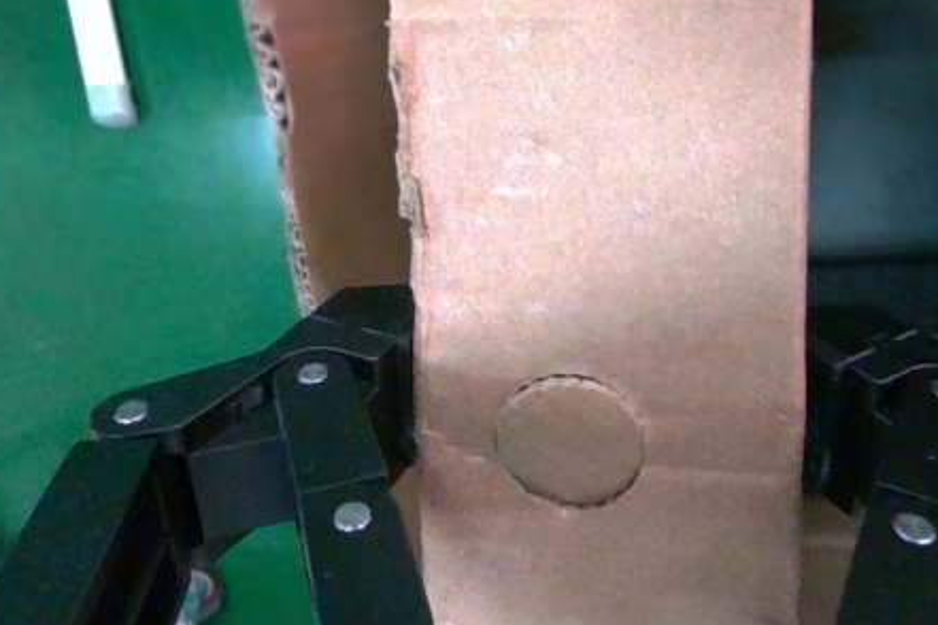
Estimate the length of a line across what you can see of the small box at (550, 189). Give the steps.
Real size ≈ 5.5 cm
Opposite edges: (400, 189), (807, 189)
Size in pixels = 807 - 400 = 407 px
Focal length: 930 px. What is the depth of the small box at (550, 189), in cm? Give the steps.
Depth = focal length × real size / size in pixels = 930 × 5.5 / 407 = 12.6 cm
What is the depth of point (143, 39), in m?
1.357
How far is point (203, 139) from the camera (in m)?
1.395
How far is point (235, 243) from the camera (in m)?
1.440
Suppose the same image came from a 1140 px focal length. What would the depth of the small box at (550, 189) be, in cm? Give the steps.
Depth = focal length × real size / size in pixels = 1140 × 5.5 / 407 = 15.4 cm
